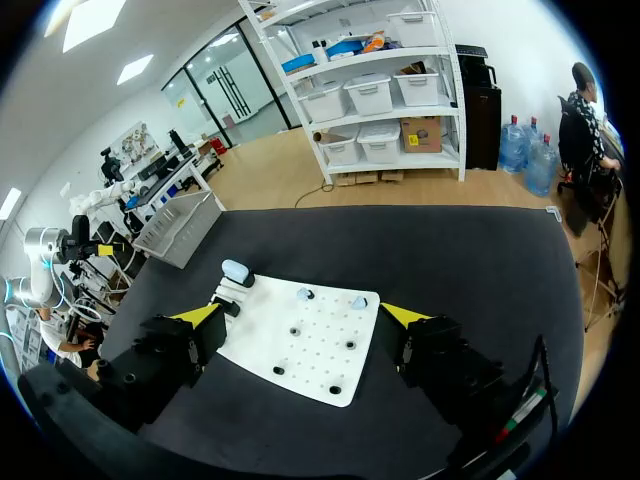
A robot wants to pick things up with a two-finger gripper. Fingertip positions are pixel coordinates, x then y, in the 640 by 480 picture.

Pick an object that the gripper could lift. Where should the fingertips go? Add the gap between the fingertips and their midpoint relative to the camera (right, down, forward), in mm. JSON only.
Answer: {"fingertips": [[301, 303], [310, 284]], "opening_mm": 34, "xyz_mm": [-2, 90, 305]}

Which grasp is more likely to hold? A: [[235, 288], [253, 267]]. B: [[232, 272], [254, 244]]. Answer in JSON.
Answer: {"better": "A", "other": "finger_hits_object"}

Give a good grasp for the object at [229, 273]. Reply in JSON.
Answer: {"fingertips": [[235, 289], [248, 266]]}

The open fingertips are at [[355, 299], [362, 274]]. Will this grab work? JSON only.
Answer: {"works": false, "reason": "finger_hits_object"}

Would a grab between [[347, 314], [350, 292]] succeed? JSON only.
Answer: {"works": false, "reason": "slips"}

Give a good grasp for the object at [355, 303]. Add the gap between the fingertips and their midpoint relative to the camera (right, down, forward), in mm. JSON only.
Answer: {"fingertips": [[357, 315], [361, 293]], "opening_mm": 33, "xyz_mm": [69, 93, 263]}

